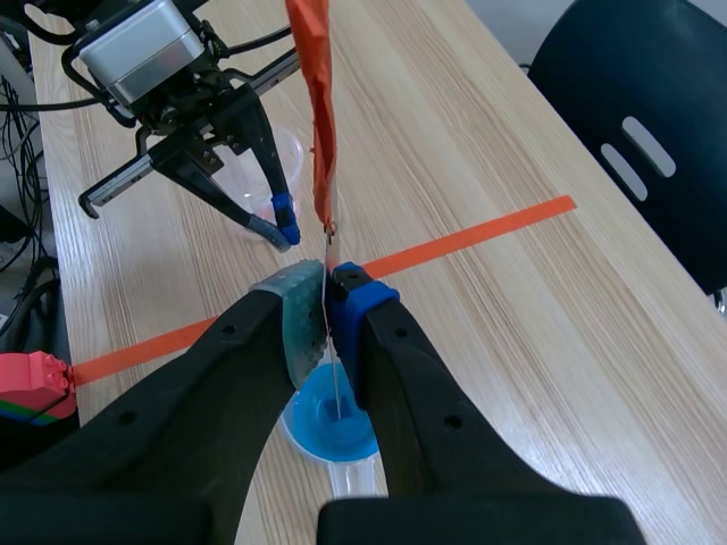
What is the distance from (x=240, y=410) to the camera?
8.5 cm

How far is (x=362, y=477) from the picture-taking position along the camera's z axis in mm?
365

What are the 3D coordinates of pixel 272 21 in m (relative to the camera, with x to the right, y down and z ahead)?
(-0.138, -0.350, 0.617)

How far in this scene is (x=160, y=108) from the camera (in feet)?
0.772

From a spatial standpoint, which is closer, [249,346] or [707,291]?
[249,346]

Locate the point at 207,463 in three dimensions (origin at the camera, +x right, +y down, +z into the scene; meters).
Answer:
(-0.028, 0.033, 0.074)

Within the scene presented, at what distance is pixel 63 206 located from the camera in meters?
0.469

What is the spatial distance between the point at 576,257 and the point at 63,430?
53.7 centimetres

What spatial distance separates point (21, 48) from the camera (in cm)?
99.2

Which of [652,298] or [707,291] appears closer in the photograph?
[652,298]

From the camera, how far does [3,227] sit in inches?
39.31

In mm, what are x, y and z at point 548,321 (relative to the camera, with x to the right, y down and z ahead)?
(174, 51, 436)

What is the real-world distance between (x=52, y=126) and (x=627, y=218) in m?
0.672

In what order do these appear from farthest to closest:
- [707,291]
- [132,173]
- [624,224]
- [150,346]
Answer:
[707,291]
[624,224]
[150,346]
[132,173]

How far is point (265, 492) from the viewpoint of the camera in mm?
359

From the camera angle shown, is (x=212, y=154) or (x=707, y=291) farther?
(x=707, y=291)

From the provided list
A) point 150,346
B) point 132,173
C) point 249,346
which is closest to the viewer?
point 249,346

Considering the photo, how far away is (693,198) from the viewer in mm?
594

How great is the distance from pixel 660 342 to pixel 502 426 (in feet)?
0.610

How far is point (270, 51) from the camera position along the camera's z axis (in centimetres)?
58.9

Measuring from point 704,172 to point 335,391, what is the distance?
0.554 metres

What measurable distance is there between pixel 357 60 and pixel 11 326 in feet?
1.923

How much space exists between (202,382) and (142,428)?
1.2 centimetres
